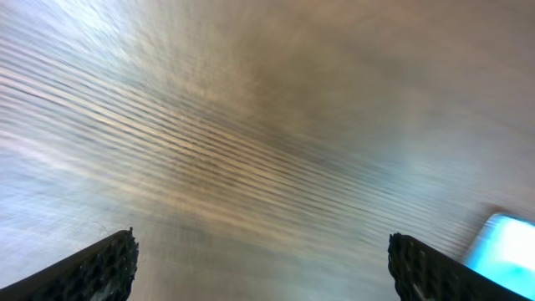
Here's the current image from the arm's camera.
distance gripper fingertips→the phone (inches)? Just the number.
6.5
